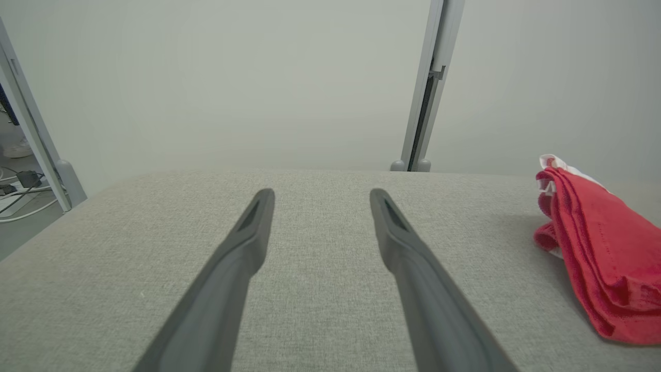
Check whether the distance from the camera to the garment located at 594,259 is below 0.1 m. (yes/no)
no

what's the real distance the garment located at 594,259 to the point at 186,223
The segment joining the garment located at 594,259 and the point at 186,223 has a length of 0.400 m.

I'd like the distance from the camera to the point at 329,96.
The distance from the camera to the point at 329,96 comes out to 0.688 m.

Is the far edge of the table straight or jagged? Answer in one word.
Straight

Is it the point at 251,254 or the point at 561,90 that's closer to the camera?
Comparing the point at 251,254 and the point at 561,90, the smaller distance from the camera belongs to the point at 251,254.

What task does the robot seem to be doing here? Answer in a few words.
Handling or folding cloth

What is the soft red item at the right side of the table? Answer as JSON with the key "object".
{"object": "folded cloth"}

